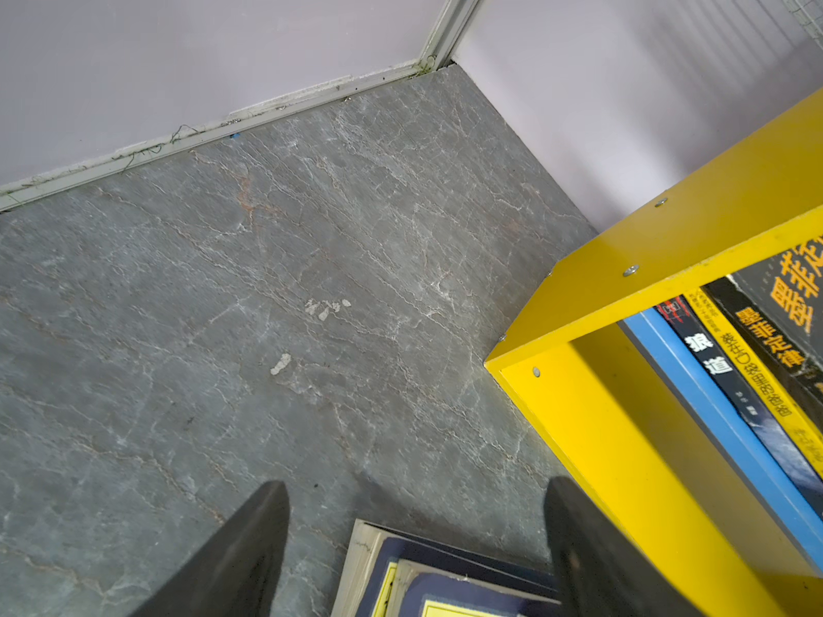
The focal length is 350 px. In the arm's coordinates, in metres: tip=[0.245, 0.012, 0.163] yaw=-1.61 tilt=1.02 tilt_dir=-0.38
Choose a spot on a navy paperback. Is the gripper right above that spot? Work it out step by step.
Navy paperback: pixel (444, 556)
Going straight down, the gripper lands at: (284, 499)
Error right in the image ≈ 0.097 m
Error up in the image ≈ -0.031 m
Image right, in the arm's axes = (cos(yaw), sin(yaw)) = (cos(-1.61), sin(-1.61)) = (-0.039, -0.999)
Image up, in the arm's axes = (-sin(yaw), cos(yaw)) = (0.999, -0.039)
Move = error right × image right + error up × image up = 0.097 × (-0.039, -0.999) + (-0.031) × (0.999, -0.039) = (-0.035, -0.096) m
Target = tip + move = (0.245, 0.012) + (-0.035, -0.096) = (0.210, -0.084) m
Length of the move = √((-0.035)² + (-0.096)²) = 0.102 m
Lined up (within 0.02 m)? 0.102 ≥ 0.02, so no
